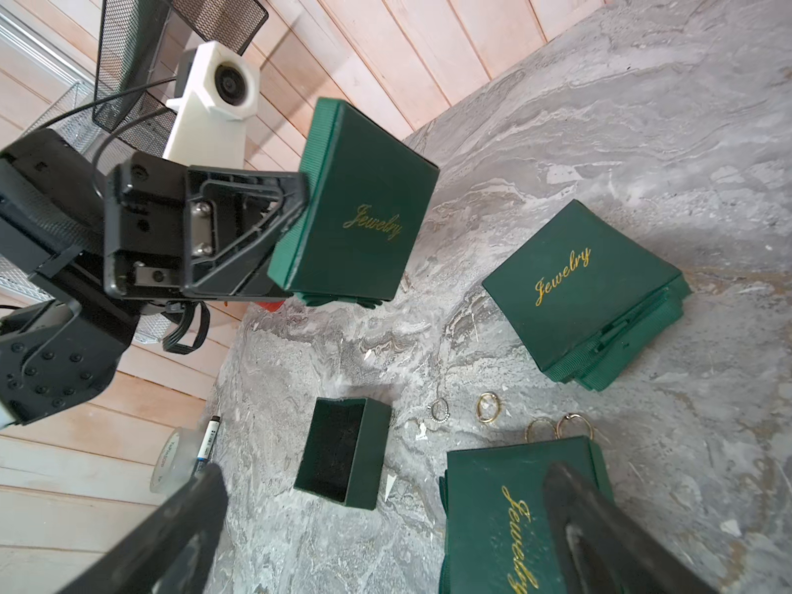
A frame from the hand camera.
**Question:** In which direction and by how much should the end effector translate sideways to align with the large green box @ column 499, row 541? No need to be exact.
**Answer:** 6 cm right

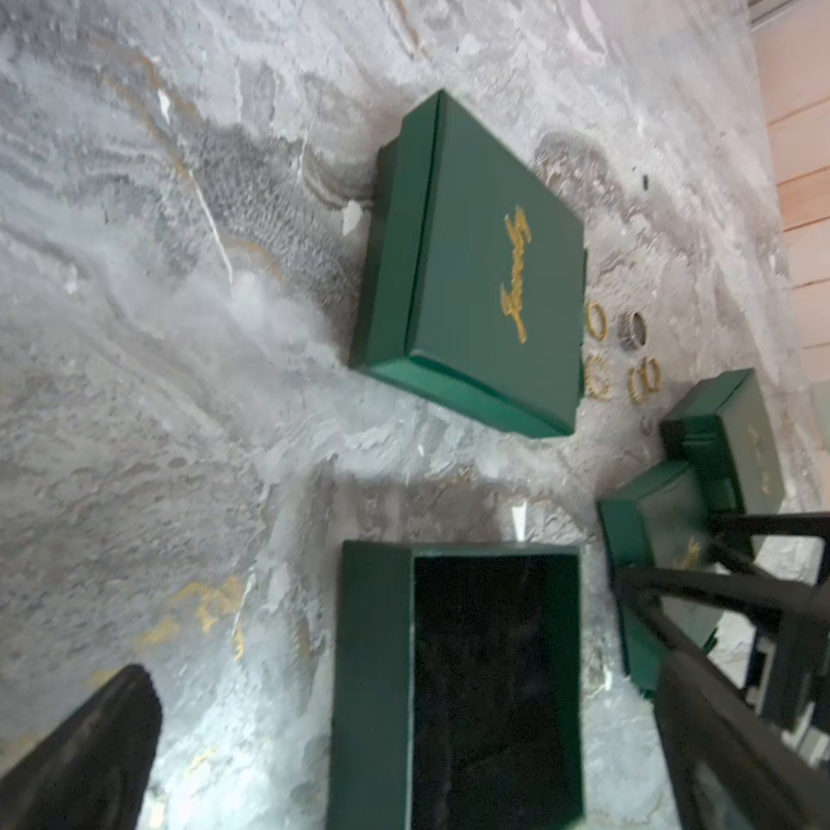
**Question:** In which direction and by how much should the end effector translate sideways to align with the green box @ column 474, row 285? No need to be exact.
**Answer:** 2 cm right

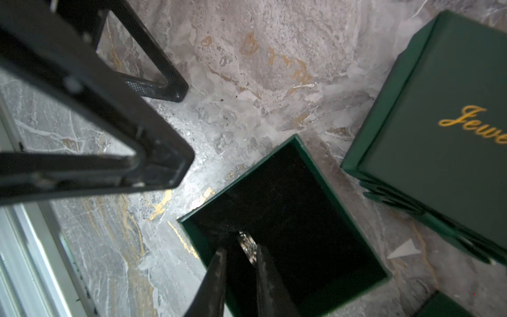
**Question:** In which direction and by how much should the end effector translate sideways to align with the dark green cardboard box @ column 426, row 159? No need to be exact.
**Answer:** 9 cm right

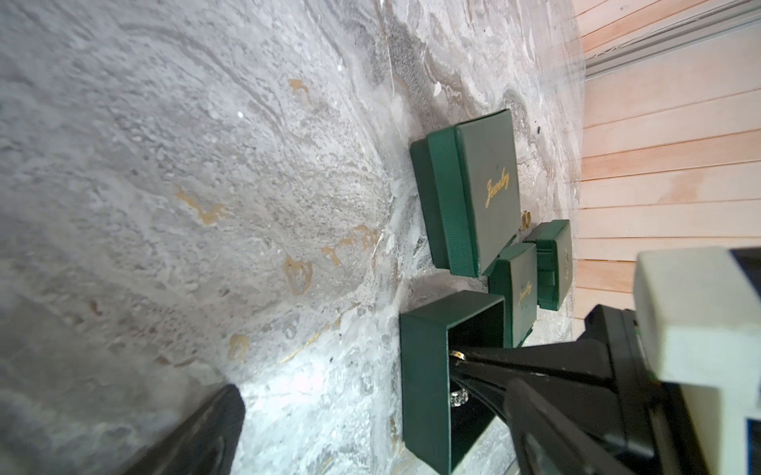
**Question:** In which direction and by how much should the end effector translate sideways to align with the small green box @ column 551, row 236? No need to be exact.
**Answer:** 20 cm right

